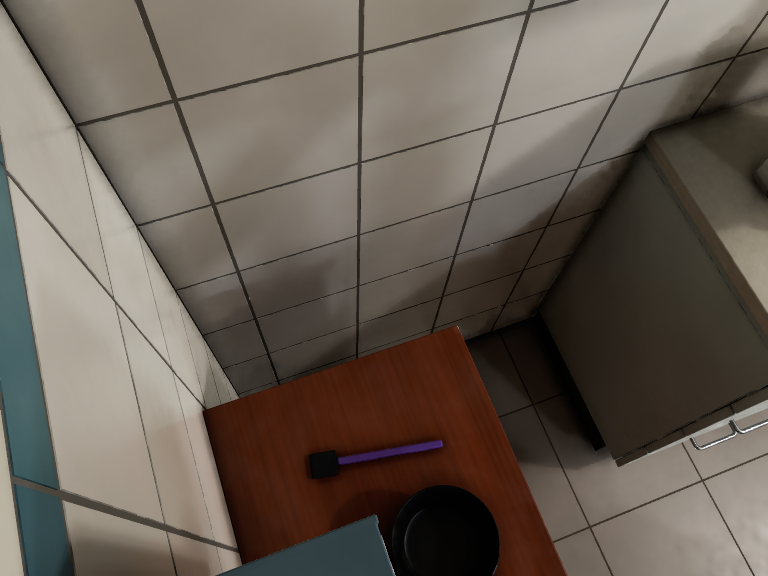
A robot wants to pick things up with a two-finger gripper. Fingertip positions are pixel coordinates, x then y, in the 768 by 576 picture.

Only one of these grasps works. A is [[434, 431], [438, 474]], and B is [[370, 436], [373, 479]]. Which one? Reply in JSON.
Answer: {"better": "B", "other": "off_balance"}

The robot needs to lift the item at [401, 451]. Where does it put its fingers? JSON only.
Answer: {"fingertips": [[374, 444], [378, 468]]}

